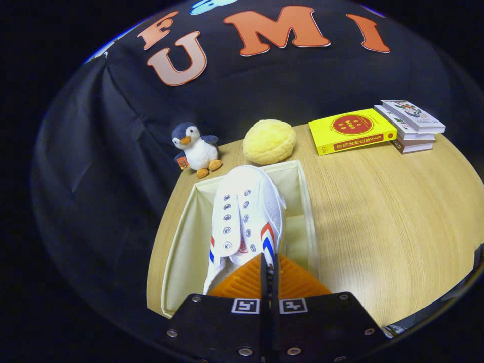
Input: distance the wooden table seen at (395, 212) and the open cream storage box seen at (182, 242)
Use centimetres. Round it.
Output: about 43 cm
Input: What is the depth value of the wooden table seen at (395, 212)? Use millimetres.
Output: about 236 mm
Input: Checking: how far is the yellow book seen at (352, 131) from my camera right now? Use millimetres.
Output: about 397 mm
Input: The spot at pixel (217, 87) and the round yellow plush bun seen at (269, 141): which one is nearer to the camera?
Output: the round yellow plush bun seen at (269, 141)
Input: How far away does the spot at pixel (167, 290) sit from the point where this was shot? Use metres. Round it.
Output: about 0.17 m
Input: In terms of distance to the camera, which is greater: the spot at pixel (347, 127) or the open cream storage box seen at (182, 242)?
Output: the spot at pixel (347, 127)
